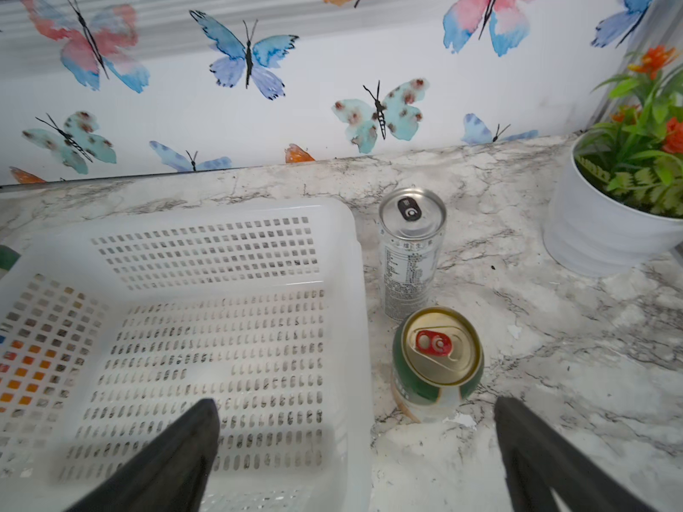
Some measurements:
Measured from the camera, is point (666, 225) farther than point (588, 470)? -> Yes
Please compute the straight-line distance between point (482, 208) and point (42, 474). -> About 22.3 in.
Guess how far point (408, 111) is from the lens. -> About 18.2 in.
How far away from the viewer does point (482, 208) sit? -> Around 16.1 in.
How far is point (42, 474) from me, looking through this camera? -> That's 11.2 in.
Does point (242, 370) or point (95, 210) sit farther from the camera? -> It would be point (95, 210).
